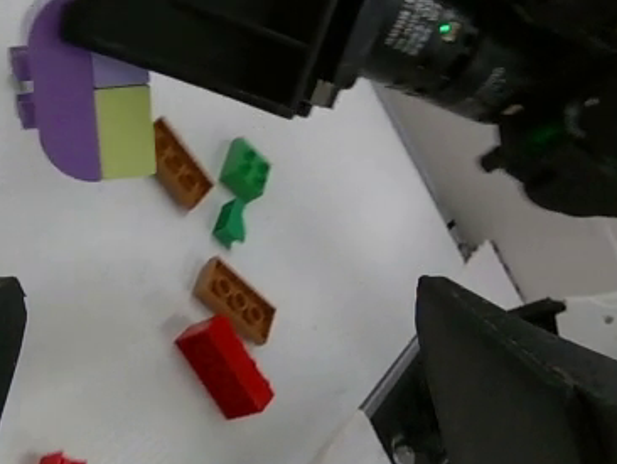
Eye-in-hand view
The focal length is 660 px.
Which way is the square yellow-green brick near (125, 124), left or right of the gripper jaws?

left

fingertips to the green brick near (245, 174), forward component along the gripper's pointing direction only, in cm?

~26.5 centimeters

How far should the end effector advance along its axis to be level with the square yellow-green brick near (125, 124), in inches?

~3.1 inches

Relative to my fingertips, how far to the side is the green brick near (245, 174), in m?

0.010 meters right

